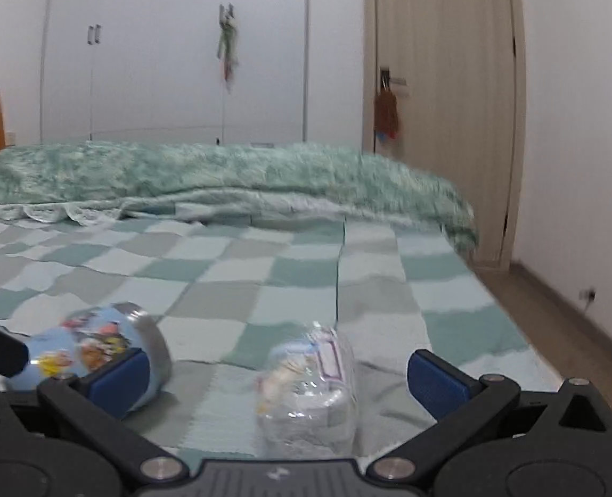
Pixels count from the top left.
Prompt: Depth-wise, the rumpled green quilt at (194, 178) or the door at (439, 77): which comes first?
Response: the rumpled green quilt

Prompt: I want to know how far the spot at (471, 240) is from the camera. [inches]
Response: 33.6 inches

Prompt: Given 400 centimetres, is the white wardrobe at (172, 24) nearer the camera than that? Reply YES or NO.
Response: YES

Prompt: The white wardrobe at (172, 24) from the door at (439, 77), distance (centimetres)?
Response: 147.6 centimetres

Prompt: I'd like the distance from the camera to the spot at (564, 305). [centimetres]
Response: 151.0 centimetres

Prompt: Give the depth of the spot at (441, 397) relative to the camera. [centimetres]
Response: 10.5 centimetres

